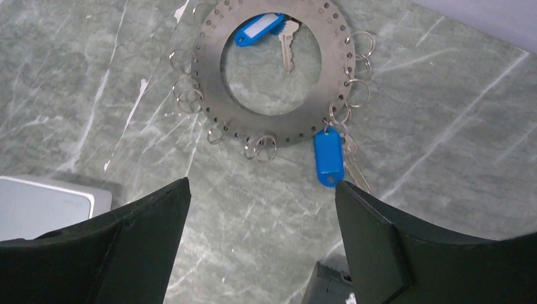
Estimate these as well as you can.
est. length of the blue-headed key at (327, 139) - 4.7 centimeters
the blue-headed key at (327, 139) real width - 2.2 centimeters
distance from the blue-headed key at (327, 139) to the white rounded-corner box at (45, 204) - 25.1 centimeters
